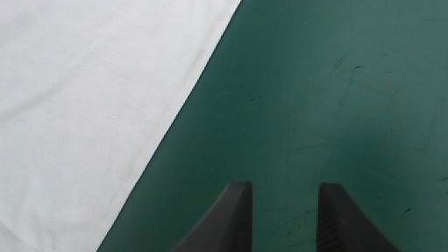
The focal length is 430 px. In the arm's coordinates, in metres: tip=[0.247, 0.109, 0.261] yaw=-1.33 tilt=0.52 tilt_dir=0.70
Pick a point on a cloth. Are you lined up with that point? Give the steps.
Cloth: at (119, 1)
Spot straight below the gripper: (344, 173)
Offset right in the picture ≈ -0.179 m
Offset up in the picture ≈ 0.128 m
Picture right, in the arm's axes = (cos(yaw), sin(yaw)) = (cos(-1.33), sin(-1.33)) = (0.238, -0.971)
Picture up, in the arm's axes = (-sin(yaw), cos(yaw)) = (0.971, 0.238)
Move = offset right * picture right + offset up * picture up = -0.179 * (0.238, -0.971) + 0.128 * (0.971, 0.238) = (0.082, 0.204) m
New position = tip + move = (0.247, 0.109) + (0.082, 0.204) = (0.329, 0.313) m
Distance to move = sqrt(0.082^2 + 0.204^2) = 0.220 m
Lined up (within 0.02 m)? 0.220 >= 0.02, so no
